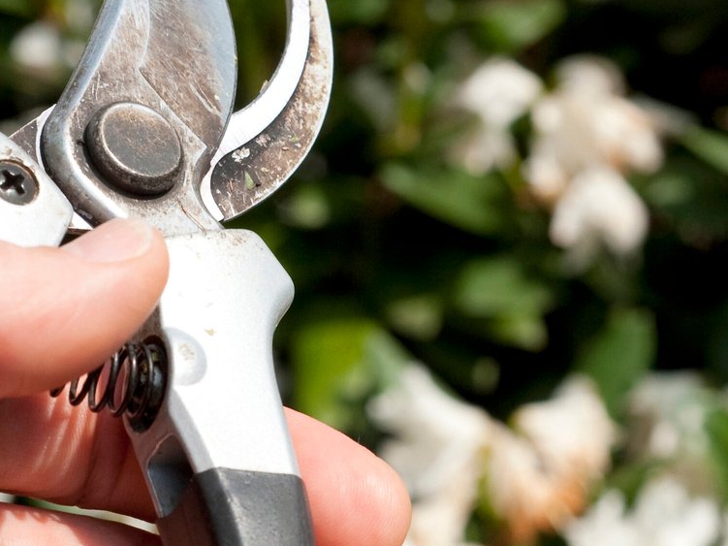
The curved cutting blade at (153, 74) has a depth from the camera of 41.9 cm.
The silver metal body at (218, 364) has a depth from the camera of 40.4 cm.
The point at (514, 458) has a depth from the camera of 52.9 cm.
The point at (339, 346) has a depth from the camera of 55.1 cm.
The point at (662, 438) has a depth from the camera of 56.1 cm.
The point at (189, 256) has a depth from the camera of 41.2 cm.
